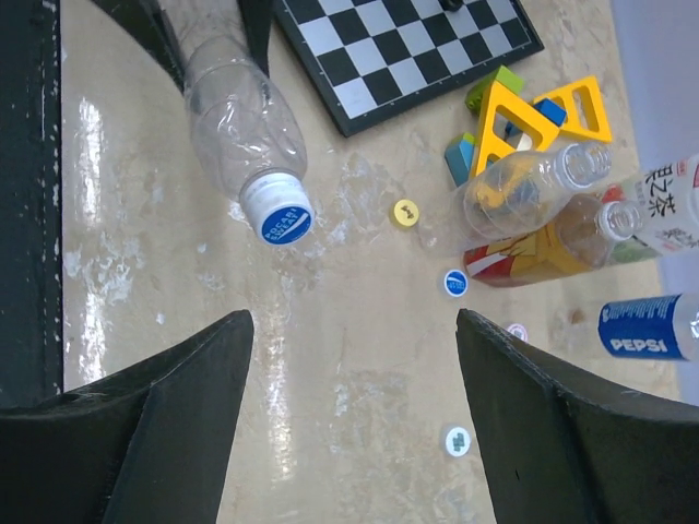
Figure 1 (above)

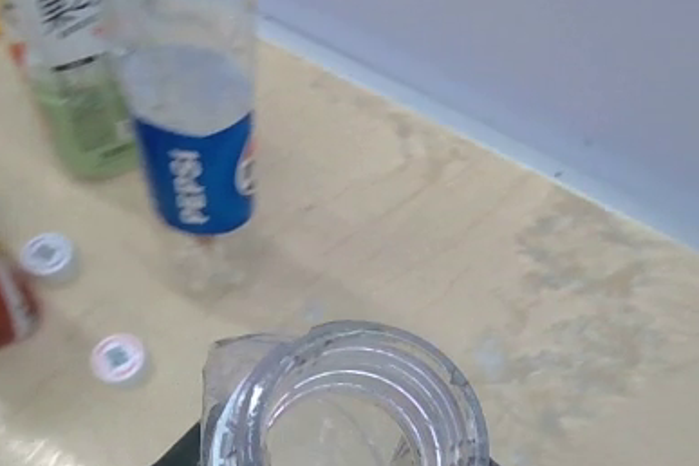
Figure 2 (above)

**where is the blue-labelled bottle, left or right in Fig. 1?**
right

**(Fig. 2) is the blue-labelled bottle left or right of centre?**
left

